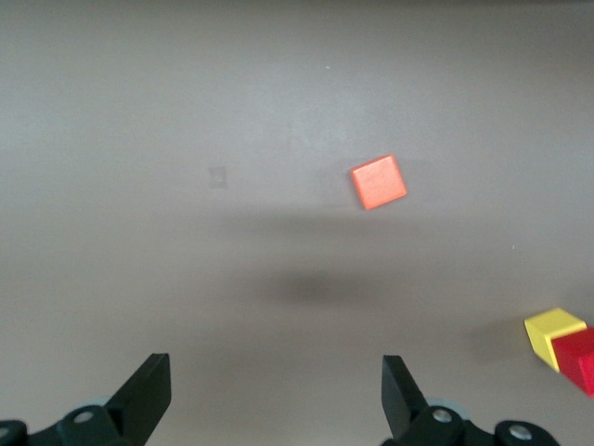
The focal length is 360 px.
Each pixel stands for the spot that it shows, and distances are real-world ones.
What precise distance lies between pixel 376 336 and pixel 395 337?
26mm

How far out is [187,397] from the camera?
0.520 meters

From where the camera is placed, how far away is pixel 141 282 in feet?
1.631

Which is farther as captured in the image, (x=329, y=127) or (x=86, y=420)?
(x=329, y=127)

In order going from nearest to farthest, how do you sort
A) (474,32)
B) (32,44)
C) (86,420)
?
(86,420) → (474,32) → (32,44)

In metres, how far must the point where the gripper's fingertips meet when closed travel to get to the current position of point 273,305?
0.331

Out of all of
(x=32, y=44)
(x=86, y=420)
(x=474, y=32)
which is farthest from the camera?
(x=32, y=44)

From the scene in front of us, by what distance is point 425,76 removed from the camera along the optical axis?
43.6 cm

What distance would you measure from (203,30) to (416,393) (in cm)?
46.8

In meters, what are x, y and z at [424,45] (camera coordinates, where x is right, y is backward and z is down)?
(0.151, -0.431, -0.218)

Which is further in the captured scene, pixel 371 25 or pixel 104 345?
pixel 104 345

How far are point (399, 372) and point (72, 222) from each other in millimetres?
502

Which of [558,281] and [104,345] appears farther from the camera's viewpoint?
[104,345]

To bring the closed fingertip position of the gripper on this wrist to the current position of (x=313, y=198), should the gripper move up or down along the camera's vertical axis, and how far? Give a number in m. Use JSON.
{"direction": "up", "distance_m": 0.099}

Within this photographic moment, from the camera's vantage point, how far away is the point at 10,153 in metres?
0.479

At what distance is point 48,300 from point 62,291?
26 mm

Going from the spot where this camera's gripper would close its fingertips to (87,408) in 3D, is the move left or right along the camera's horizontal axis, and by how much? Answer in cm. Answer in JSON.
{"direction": "left", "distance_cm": 5.3}

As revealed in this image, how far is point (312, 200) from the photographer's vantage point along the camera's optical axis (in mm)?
467

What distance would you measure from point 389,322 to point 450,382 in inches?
4.83

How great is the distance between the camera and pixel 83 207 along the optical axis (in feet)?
1.591

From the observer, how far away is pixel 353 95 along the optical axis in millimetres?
444

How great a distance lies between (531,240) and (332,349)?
0.298m

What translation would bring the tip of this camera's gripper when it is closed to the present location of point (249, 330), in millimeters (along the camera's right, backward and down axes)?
(-60, -335, 81)

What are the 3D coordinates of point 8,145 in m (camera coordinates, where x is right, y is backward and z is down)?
(-0.390, -0.477, -0.109)

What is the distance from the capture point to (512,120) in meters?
0.439

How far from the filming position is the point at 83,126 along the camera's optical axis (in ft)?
1.536

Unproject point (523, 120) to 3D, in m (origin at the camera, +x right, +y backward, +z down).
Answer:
(0.275, -0.438, -0.131)
